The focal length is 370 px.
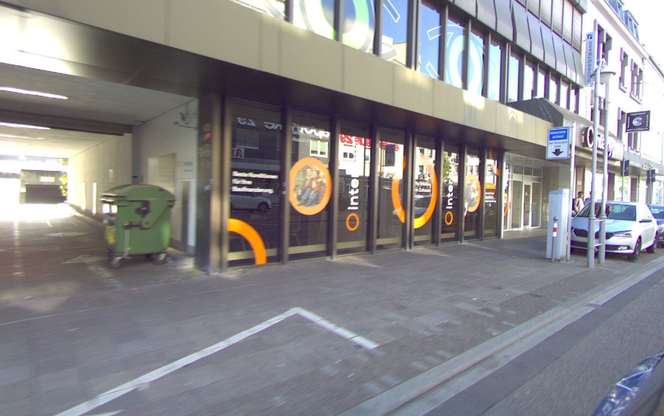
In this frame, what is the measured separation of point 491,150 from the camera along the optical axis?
12.5 m

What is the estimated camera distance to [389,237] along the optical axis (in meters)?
9.50

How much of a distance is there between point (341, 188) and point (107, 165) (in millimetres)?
8829

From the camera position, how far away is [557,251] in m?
9.05

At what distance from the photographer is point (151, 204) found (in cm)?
661

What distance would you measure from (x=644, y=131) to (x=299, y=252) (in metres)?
29.0

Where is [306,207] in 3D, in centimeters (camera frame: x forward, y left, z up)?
(759, 51, 1)

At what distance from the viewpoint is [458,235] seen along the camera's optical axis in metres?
11.5

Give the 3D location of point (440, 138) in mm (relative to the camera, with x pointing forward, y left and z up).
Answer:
(10417, -3037, 1867)

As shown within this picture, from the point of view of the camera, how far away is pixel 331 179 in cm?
796

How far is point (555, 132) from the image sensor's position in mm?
9239

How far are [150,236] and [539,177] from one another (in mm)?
18347

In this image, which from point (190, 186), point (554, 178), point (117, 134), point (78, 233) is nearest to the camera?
point (190, 186)

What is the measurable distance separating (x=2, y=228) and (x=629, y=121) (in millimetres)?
31395

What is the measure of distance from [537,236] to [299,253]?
9.80 metres

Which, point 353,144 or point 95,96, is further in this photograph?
point 353,144

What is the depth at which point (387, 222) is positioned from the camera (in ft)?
33.2

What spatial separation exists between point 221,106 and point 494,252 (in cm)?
737

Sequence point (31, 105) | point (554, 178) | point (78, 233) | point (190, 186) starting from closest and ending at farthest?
point (190, 186) < point (31, 105) < point (78, 233) < point (554, 178)

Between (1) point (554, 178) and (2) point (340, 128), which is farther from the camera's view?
(1) point (554, 178)

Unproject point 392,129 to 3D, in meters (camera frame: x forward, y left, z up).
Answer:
(9.50, -1.54, 1.93)

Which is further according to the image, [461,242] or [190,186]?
[461,242]

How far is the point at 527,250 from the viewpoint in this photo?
10.2m
